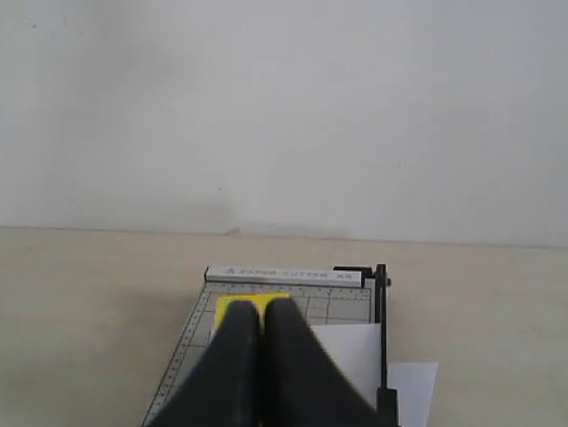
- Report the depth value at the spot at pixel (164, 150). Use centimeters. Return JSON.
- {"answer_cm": 76.3}
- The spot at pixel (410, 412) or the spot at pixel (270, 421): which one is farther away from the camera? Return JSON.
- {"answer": "spot at pixel (410, 412)"}
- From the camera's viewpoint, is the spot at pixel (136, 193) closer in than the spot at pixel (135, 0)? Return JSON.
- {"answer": false}
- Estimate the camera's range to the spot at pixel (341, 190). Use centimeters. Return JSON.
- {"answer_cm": 74.8}
